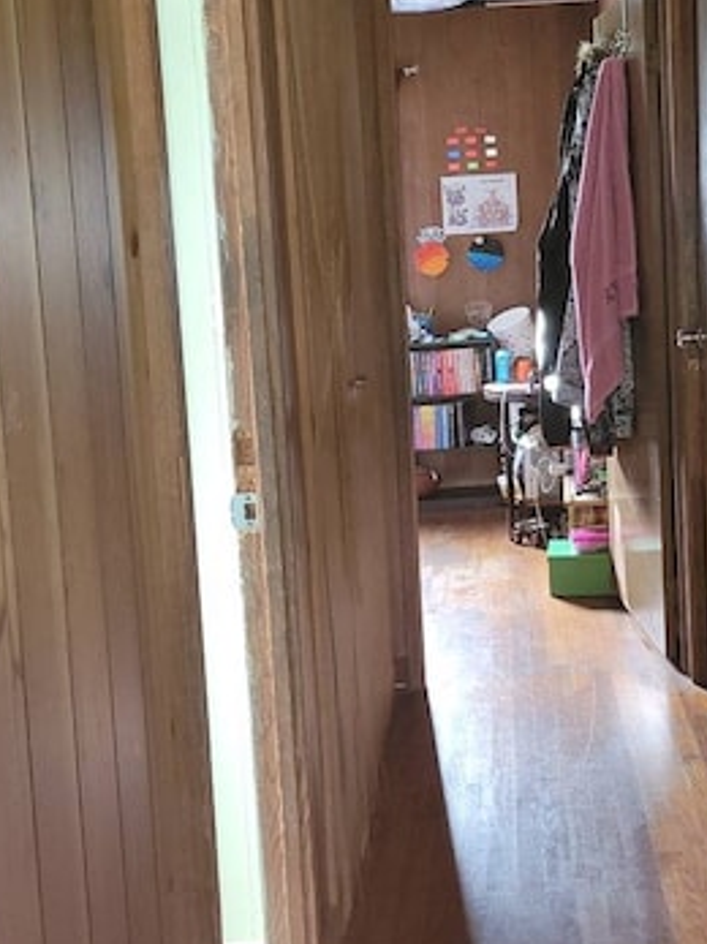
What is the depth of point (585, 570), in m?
4.484
